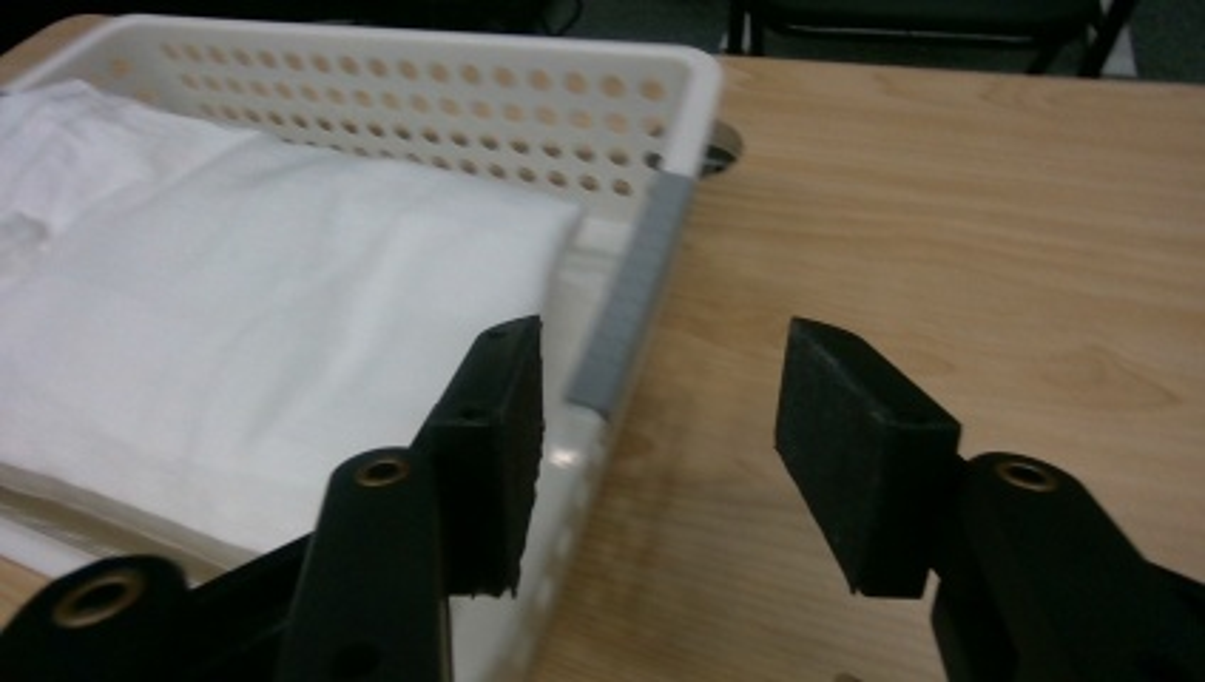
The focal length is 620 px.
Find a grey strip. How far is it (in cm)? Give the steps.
Position in the image: (626, 319)
Opposite edges: (614, 284), (657, 301)
Size in pixels = sqrt((657 - 614)^2 + (301 - 284)^2) = 46 px
True size: about 1.1 cm
Distance from the camera = focal length * true size / size in pixels = 620 * 1.1 / 46 = 14.8 cm
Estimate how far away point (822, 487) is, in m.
0.088
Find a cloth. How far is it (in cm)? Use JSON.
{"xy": [257, 282], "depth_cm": 19.3}
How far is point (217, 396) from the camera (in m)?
0.175
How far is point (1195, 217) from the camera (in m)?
0.249
